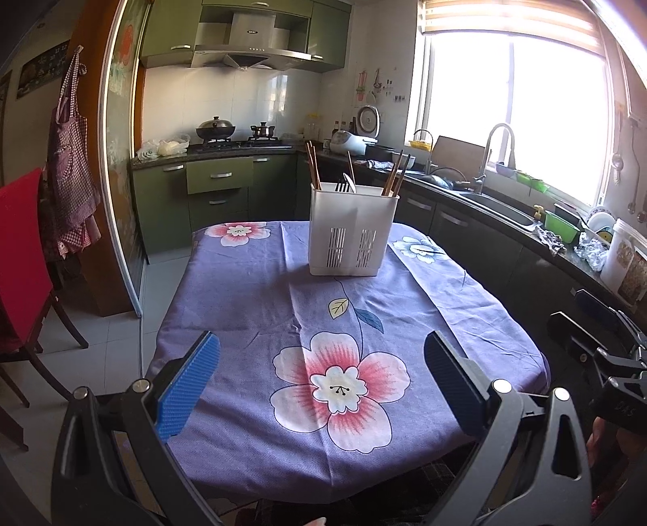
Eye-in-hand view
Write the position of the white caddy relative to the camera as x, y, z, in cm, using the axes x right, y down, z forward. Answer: (4.9, -5.3, 41.2)
